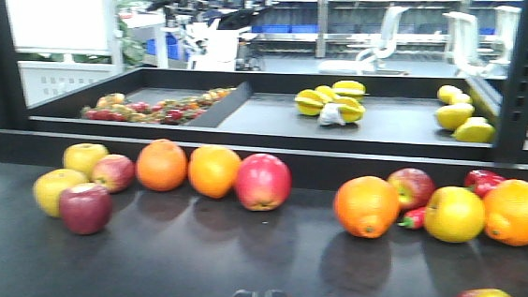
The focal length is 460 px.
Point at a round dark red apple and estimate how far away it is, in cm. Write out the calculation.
Pixel: (86, 203)
Opposite edges: (85, 183), (85, 234)
Span in pixels = 234 - 183 = 51 px
True span ≈ 8.1 cm
Depth = focal length · true span / span in pixels = 460 · 8.1 / 51 = 73.1 cm
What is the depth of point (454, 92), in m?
1.45
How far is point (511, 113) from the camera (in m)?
0.79
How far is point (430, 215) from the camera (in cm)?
70.0
